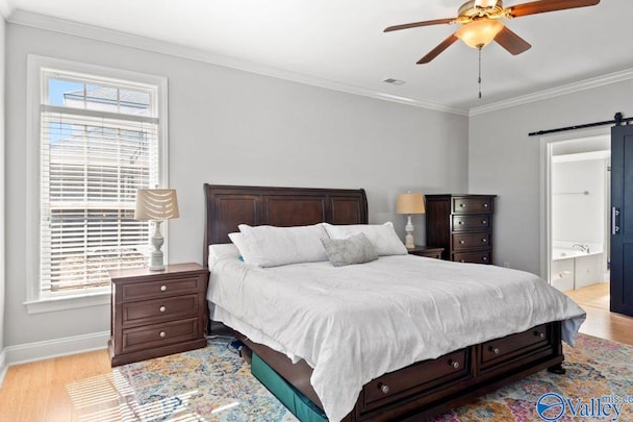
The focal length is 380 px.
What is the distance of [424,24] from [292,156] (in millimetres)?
2157

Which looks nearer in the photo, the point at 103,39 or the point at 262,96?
the point at 103,39

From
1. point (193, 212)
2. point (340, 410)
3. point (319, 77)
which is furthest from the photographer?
point (319, 77)

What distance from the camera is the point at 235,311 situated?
2837 mm

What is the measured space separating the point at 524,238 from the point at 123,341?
16.8 ft

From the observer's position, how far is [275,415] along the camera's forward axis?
7.22 ft

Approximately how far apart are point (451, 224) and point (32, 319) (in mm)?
4636

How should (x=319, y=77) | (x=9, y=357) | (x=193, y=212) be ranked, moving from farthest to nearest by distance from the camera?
1. (x=319, y=77)
2. (x=193, y=212)
3. (x=9, y=357)

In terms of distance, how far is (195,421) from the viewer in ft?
7.00

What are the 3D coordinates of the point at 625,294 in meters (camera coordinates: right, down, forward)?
(3.48, 0.94, 4.33)

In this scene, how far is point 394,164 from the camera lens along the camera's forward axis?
5.25m

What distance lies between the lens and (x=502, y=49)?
12.1 feet

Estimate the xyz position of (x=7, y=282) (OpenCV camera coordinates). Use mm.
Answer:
(-2397, 558, 2918)

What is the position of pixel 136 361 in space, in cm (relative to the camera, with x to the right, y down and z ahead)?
(-139, 116, 292)

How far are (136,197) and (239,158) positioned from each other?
1183mm

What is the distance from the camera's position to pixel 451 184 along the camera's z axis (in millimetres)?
5911

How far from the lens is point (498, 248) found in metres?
5.76

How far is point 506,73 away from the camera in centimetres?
438

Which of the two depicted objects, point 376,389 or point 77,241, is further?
point 77,241

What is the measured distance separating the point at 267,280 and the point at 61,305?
1841mm

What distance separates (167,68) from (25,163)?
1.45 metres

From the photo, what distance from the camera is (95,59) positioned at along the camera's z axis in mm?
3273

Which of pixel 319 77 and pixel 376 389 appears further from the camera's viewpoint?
pixel 319 77
